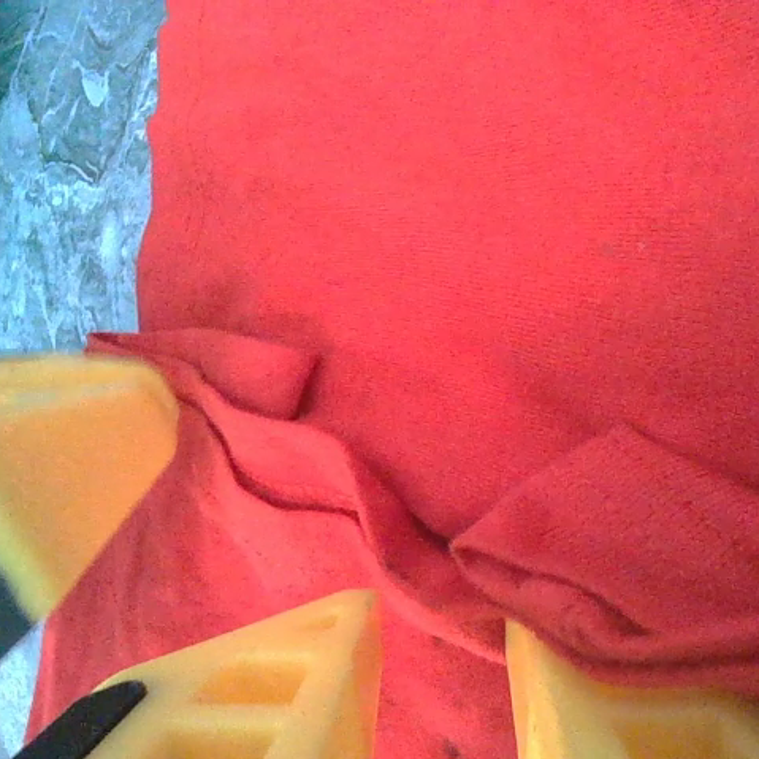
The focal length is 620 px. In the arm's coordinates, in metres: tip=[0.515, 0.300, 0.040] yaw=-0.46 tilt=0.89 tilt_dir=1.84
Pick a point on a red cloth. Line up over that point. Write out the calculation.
Red cloth: pixel (563, 208)
Going straight down, the gripper lands at: (460, 611)
Offset right in the image ≈ 0.019 m
Offset up in the image ≈ 0.064 m
Image right, in the arm's axes = (cos(yaw), sin(yaw)) = (cos(-0.46), sin(-0.46)) = (0.896, -0.444)
Image up, in the arm's axes = (-sin(yaw), cos(yaw)) = (0.444, 0.896)
Move = offset right × image right + offset up × image up = 0.019 × (0.896, -0.444) + 0.064 × (0.444, 0.896) = (0.045, 0.049) m
Goal = tip + move = (0.515, 0.300) + (0.045, 0.049) = (0.560, 0.349) m
Length of the move = √(0.045² + 0.049²) = 0.067 m
Lined up already (within 0.02 m)? 0.067 ≥ 0.02, so no
